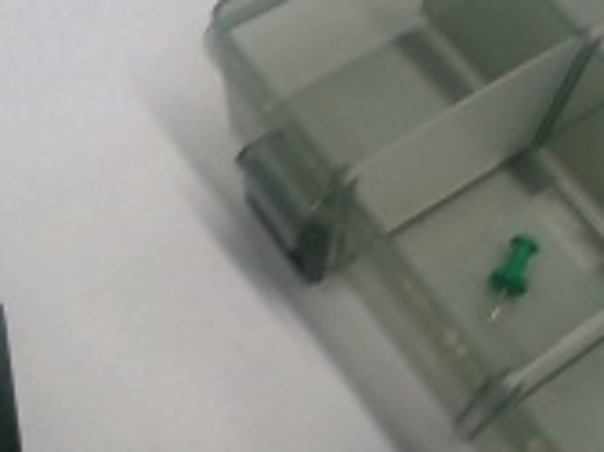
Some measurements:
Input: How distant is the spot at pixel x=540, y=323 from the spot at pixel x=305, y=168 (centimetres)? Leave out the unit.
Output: 6.9
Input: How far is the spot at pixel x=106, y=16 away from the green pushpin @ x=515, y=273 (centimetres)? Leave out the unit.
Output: 12.9
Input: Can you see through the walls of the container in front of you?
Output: Yes, you can.
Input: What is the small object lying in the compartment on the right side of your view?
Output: It is a green pushpin.
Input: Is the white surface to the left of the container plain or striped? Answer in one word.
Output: Plain
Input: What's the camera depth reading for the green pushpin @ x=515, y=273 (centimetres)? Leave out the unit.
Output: 18.2
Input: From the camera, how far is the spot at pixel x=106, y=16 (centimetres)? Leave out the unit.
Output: 22.1
